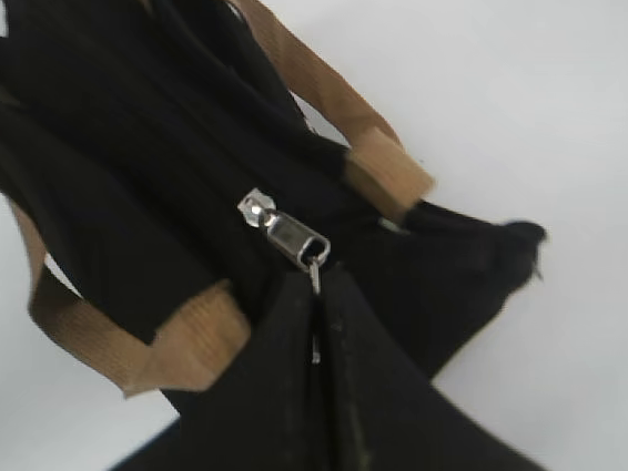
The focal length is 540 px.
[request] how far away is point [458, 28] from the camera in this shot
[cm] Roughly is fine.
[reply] Looks like 38 cm.
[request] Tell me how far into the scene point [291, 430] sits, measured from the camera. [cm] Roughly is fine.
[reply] About 7 cm.
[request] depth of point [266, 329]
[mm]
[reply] Depth: 94 mm.
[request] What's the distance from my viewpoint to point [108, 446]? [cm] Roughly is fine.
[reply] I'd say 32 cm.
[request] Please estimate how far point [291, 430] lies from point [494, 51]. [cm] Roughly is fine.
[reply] Just about 36 cm.
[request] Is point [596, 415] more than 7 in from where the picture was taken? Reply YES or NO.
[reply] YES
